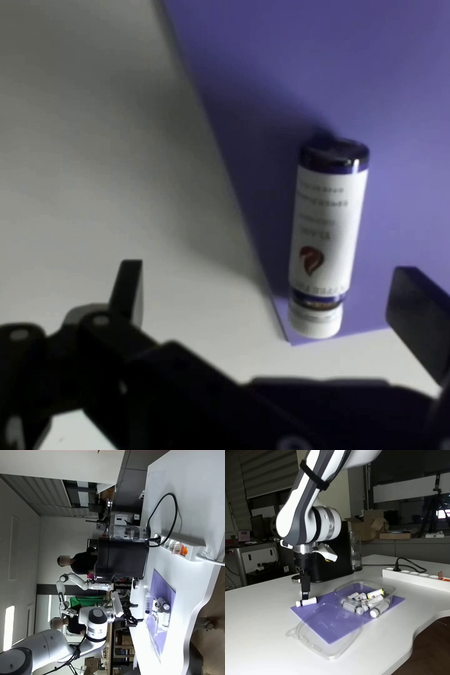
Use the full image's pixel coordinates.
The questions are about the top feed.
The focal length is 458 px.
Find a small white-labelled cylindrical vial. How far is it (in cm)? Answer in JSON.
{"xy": [326, 231], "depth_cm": 16.4}
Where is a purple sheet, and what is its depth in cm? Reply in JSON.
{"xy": [436, 125], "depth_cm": 16.4}
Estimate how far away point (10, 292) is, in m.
0.231
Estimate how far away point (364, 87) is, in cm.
16.2
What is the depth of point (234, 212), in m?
0.193
